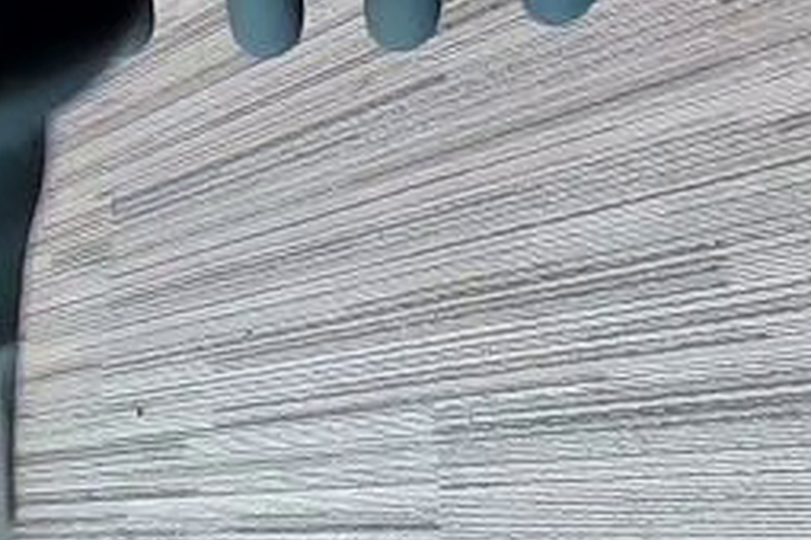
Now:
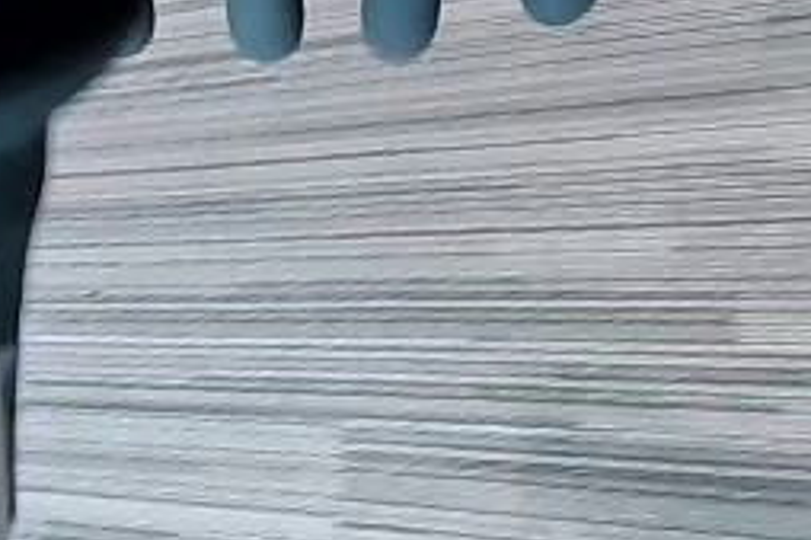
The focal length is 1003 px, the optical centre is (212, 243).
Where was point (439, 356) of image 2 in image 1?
[498, 335]
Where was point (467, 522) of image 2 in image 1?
[535, 469]
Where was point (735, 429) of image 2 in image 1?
[735, 358]
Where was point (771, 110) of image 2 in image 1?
[732, 77]
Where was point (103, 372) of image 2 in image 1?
[261, 389]
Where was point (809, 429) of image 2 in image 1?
[795, 348]
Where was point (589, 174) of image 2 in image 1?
[594, 162]
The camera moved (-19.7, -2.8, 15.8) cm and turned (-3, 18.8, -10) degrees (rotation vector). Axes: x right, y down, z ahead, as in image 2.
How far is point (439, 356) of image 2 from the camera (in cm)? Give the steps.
Match in image 1: (498, 335)
Lens distortion: small
Without the rotation = (498, 335) rotated by (3, -18.8, 10) degrees = (148, 298)
Disparity in x = 148 - 439 = -291 px
Pixels from centre = 148 - 212 = -64 px
Depth = (focal length * move right - pixels from centre * move ahead) / disparity = (1003 * (-19.7) - (-64) * 15.8) / (-291) = (-19759.1 - (-1011.2)) / (-291) = -18747.9 / (-291) = 64.4 cm
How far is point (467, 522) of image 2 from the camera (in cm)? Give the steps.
Match in image 1: (535, 469)
Lens distortion: small
Without the rotation = (535, 469) rotated by (3, -18.8, 10) degrees = (159, 428)
Disparity in x = 159 - 467 = -308 px
Pixels from centre = 159 - 212 = -53 px
Depth = (focal length * move right - pixels from centre * move ahead) / disparity = (1003 * (-19.7) - (-53) * 15.8) / (-308) = (-19759.1 - (-837.4)) / (-308) = -18921.7 / (-308) = 61.4 cm
